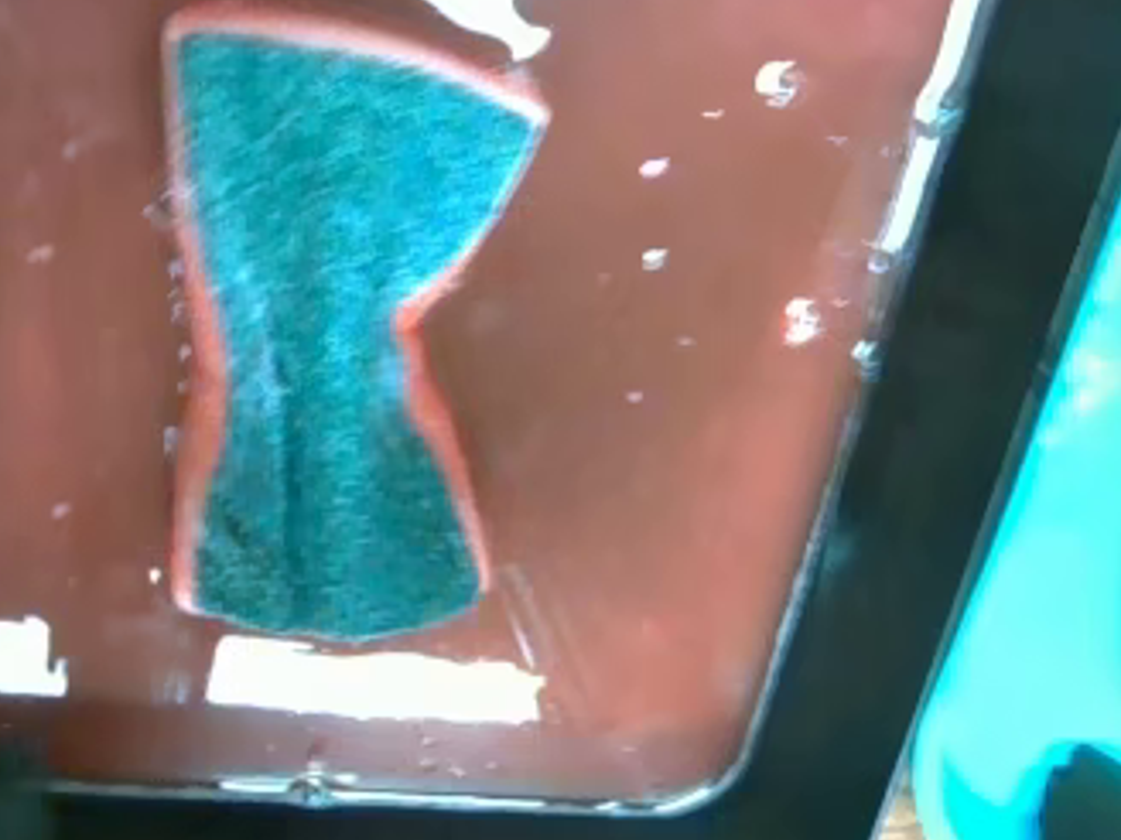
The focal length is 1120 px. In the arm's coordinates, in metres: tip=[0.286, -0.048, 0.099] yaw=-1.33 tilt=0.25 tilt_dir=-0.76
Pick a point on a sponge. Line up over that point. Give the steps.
Sponge: at (353, 145)
Where the gripper would land: (421, 446)
Offset right in the image ≈ -0.008 m
Offset up in the image ≈ 0.046 m
Image right, in the arm's axes = (cos(yaw), sin(yaw)) = (cos(-1.33), sin(-1.33)) = (0.238, -0.971)
Image up, in the arm's axes = (-sin(yaw), cos(yaw)) = (0.971, 0.238)
Move = offset right × image right + offset up × image up = -0.008 × (0.238, -0.971) + 0.046 × (0.971, 0.238) = (0.043, 0.019) m
Goal = tip + move = (0.286, -0.048) + (0.043, 0.019) = (0.329, -0.029) m
Distance to move = √(0.043² + 0.019²) = 0.047 m
Lined up already (within 0.02 m)? 0.047 ≥ 0.02, so no
